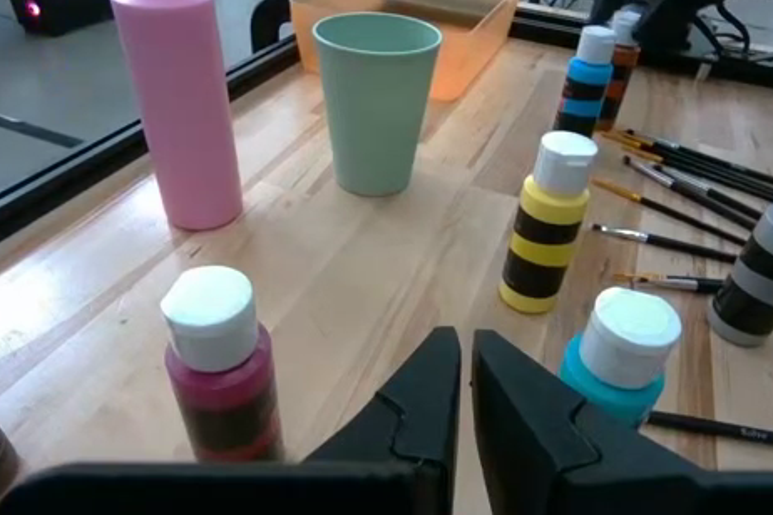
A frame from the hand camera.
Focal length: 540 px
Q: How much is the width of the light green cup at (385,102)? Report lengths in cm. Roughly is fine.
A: 7 centimetres
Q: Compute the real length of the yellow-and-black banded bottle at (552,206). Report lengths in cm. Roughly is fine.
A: 10 centimetres
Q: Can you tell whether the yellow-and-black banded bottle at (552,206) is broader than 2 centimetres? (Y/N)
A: Y
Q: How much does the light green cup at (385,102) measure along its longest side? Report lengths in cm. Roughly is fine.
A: 13 centimetres
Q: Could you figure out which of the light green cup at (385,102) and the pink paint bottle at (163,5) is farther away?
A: The light green cup
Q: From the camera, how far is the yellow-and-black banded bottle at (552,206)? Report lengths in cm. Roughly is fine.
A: 27 centimetres
